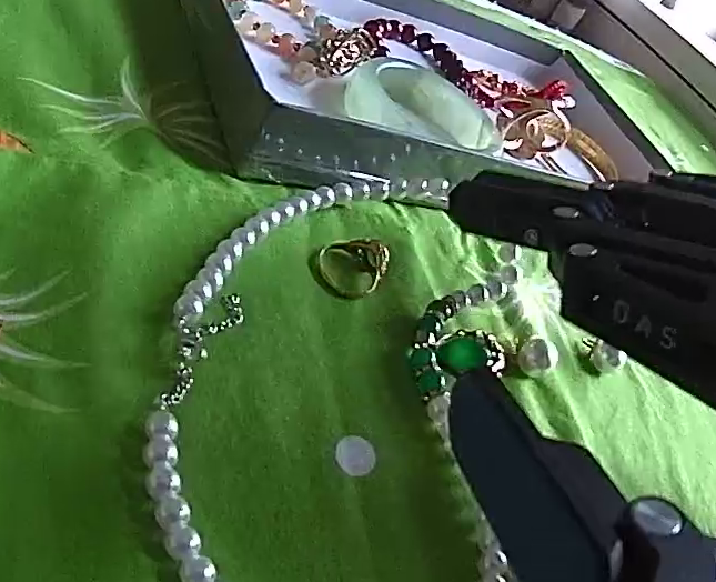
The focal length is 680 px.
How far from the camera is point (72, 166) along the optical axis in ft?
0.63

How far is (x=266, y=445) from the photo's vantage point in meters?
0.17

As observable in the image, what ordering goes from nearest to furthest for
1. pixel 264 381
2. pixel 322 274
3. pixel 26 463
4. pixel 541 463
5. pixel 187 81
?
pixel 541 463 < pixel 26 463 < pixel 264 381 < pixel 322 274 < pixel 187 81

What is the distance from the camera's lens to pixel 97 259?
0.17 metres

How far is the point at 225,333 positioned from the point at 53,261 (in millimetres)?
50

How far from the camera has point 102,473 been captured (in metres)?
0.14

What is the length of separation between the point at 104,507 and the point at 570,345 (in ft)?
0.62

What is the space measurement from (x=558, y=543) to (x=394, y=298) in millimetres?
148

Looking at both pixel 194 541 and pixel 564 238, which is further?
pixel 564 238

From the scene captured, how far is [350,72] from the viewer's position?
0.31 metres

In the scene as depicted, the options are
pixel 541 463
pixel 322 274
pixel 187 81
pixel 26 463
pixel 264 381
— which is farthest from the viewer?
pixel 187 81

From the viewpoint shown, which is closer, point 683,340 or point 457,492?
point 683,340

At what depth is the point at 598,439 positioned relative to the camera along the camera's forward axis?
0.23m

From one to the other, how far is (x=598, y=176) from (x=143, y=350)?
31.9cm

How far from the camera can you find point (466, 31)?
1.380 feet

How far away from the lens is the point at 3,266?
0.16 meters

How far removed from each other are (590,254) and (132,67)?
182 mm

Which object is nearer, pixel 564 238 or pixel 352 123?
pixel 564 238

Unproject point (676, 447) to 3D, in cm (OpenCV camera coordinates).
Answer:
(13.3, 6.6, 25.5)

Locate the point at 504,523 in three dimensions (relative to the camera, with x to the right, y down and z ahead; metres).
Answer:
(0.024, 0.035, 0.099)

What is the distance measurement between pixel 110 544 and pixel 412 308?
13.0 centimetres

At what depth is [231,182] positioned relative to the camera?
22.8 cm

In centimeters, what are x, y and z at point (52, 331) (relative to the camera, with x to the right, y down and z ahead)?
(-7.3, 1.1, 15.5)
